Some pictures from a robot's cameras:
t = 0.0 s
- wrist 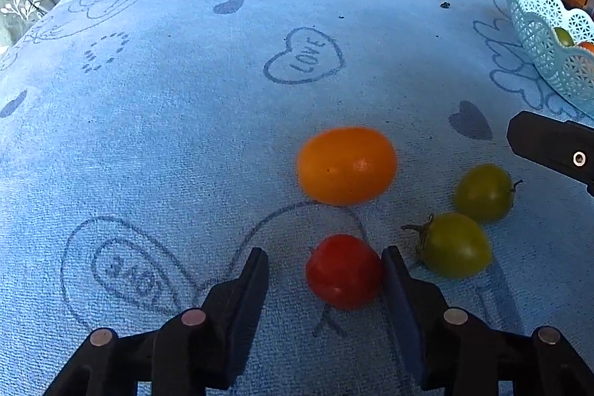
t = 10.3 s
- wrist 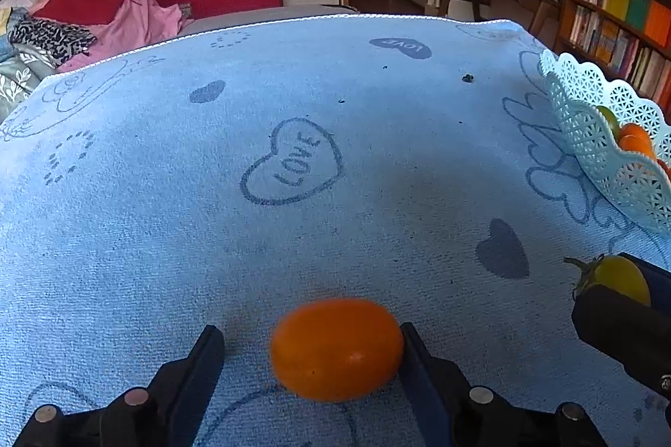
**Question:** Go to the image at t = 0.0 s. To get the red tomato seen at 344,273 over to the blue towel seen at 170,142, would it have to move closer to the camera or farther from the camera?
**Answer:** Farther

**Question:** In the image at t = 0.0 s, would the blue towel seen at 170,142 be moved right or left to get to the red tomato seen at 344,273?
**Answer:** Right

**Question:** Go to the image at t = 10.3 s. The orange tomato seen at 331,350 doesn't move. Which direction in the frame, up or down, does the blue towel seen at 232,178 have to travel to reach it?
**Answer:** Down

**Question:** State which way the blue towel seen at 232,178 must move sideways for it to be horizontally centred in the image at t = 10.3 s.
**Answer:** Right

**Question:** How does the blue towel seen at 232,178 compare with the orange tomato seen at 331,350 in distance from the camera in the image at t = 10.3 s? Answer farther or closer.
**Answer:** Farther

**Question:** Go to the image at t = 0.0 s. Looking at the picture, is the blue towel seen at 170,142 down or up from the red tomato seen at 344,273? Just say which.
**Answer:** Up

